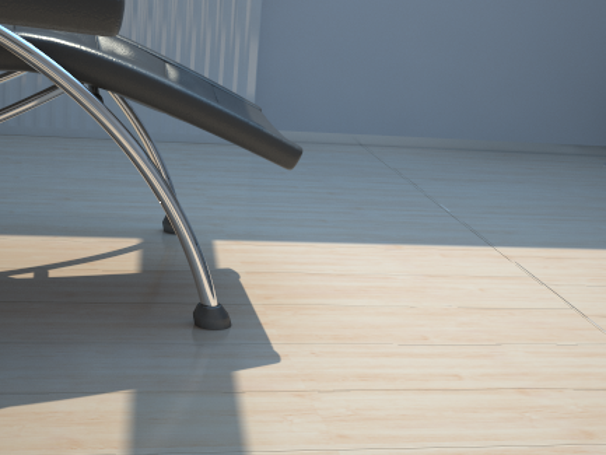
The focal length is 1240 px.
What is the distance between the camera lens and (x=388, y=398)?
85.1 inches

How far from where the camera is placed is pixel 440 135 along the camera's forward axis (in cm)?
481

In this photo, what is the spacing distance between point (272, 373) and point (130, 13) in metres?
2.41

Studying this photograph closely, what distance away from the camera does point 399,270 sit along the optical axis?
2.99 meters

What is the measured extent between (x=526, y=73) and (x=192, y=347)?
2.82m

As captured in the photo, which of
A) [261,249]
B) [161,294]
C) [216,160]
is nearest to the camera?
[161,294]

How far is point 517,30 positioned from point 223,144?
1.24m

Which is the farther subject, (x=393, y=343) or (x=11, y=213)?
(x=11, y=213)

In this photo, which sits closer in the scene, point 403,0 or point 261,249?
point 261,249

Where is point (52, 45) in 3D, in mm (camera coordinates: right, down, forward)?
(-465, -340, 2338)

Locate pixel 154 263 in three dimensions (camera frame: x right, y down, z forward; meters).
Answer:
(-0.34, 0.08, 2.90)

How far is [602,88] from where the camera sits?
16.0 ft

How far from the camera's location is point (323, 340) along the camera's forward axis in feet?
8.01

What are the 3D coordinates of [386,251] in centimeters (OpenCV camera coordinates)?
(22, 6, 317)

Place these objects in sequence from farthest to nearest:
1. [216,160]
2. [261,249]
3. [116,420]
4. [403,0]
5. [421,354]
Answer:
[403,0] → [216,160] → [261,249] → [421,354] → [116,420]

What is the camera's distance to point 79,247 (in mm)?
2996

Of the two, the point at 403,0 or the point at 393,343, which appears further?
the point at 403,0

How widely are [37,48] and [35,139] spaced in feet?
6.86

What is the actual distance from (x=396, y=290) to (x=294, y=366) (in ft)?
1.94

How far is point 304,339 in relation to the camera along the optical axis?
8.01 ft

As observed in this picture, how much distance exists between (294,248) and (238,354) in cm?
83

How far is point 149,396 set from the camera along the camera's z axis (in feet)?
6.88

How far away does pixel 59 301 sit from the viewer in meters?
2.57
